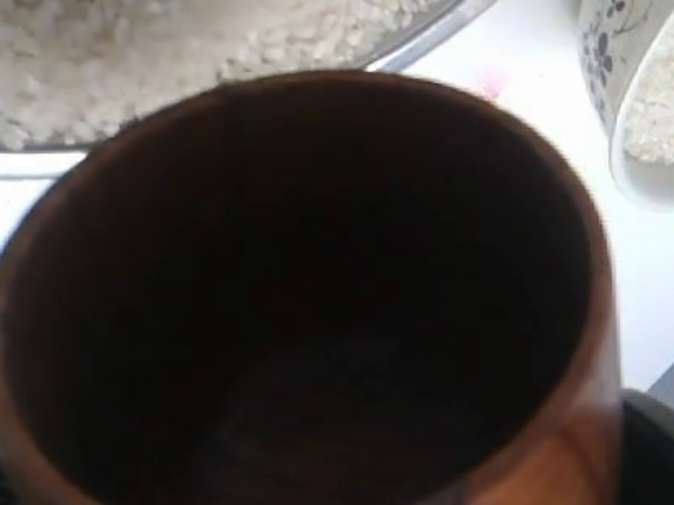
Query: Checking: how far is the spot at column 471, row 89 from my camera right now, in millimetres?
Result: 256
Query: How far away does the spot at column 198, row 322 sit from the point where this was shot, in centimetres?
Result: 12.3
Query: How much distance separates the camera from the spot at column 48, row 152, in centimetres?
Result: 15.7
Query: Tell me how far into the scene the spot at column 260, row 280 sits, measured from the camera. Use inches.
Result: 4.9
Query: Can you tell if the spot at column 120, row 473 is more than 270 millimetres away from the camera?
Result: No
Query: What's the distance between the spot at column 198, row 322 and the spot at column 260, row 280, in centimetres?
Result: 1.2
